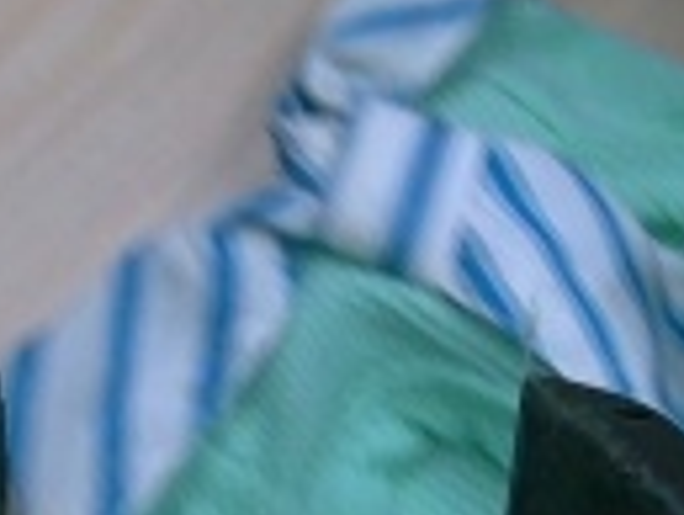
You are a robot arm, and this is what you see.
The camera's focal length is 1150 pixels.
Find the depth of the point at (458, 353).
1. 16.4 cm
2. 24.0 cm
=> 1.
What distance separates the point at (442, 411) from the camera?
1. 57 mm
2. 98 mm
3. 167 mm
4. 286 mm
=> 3.
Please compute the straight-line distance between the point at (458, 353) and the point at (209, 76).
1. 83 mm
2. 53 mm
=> 1.
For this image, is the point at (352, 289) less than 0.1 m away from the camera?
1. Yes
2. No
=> 2.
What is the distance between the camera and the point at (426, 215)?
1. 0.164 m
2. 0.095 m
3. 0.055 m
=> 1.
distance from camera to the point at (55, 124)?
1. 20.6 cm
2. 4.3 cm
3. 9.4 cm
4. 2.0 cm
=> 1.
